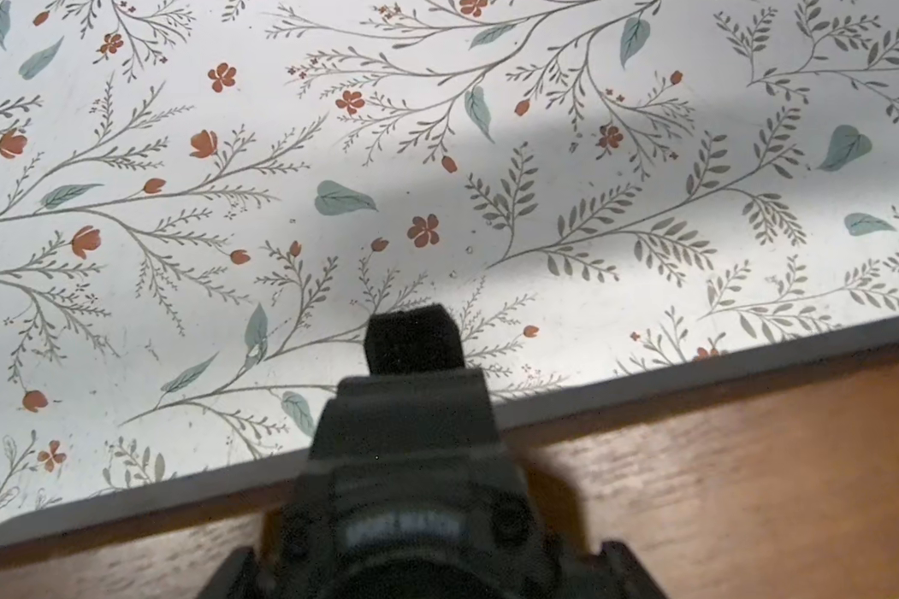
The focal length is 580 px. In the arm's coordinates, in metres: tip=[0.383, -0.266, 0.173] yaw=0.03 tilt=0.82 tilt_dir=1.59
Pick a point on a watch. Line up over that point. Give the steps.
Watch: at (411, 519)
Going straight down, the gripper lands at: (417, 575)
Gap right in the picture ≈ -0.001 m
Gap up in the picture ≈ 0.010 m
Picture right, in the arm's axes = (cos(yaw), sin(yaw)) = (cos(0.03), sin(0.03)) = (1.000, 0.030)
Picture up, in the arm's axes = (-sin(yaw), cos(yaw)) = (-0.030, 1.000)
Move = gap right × picture right + gap up × picture up = -0.001 × (1.000, 0.030) + 0.010 × (-0.030, 1.000) = (-0.001, 0.010) m
Target = tip + move = (0.383, -0.266) + (-0.001, 0.010) = (0.382, -0.256) m
Distance to move = √((-0.001)² + 0.010²) = 0.010 m
Lined up before the move (within 0.02 m)? 0.010 < 0.02, so yes
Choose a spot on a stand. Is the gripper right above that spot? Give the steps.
Stand: at (842, 474)
Going straight down, the gripper lands at: (417, 575)
Gap right in the picture ≈ 0.074 m
Gap up in the picture ≈ 0.014 m
Picture right, in the arm's axes = (cos(yaw), sin(yaw)) = (cos(0.03), sin(0.03)) = (1.000, 0.030)
Picture up, in the arm's axes = (-sin(yaw), cos(yaw)) = (-0.030, 1.000)
Move = gap right × picture right + gap up × picture up = 0.074 × (1.000, 0.030) + 0.014 × (-0.030, 1.000) = (0.074, 0.016) m
Target = tip + move = (0.383, -0.266) + (0.074, 0.016) = (0.457, -0.250) m
Distance to move = √(0.074² + 0.016²) = 0.076 m
Lined up (within 0.02 m)? 0.076 ≥ 0.02, so no
